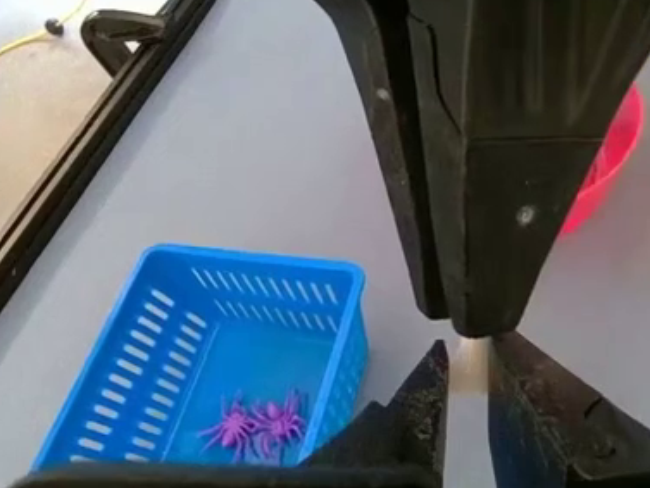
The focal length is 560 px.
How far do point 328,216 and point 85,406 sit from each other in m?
0.151

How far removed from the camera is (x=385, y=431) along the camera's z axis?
63 mm

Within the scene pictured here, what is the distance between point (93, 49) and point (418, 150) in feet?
1.491

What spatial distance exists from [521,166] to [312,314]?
191mm

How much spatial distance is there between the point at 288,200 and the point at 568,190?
10.12 inches

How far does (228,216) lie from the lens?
1.132 ft

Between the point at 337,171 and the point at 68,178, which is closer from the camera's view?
the point at 337,171

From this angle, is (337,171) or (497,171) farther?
(337,171)

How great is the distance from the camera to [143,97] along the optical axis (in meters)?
0.435

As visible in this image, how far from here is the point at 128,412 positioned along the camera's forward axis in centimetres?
26.1

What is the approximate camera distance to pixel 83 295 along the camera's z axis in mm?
351

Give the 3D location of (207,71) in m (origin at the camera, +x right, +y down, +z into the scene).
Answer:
(-0.085, -0.128, 0.431)

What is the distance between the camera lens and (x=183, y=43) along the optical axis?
1.499 ft

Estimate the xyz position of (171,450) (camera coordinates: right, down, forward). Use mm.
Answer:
(-72, 98, 272)

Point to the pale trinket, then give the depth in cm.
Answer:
[469, 362], 9.5 cm

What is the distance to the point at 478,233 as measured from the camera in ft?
0.279

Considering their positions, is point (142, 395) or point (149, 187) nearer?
point (142, 395)

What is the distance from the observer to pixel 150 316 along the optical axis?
27.1cm
